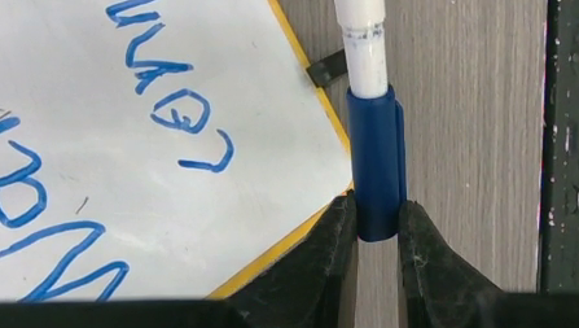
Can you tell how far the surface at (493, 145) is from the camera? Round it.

34 cm

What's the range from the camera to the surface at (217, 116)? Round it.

29 cm

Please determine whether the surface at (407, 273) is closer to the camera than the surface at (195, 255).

yes

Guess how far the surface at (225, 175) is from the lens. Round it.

28 cm

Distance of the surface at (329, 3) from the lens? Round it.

34 cm

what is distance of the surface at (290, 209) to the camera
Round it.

30 cm

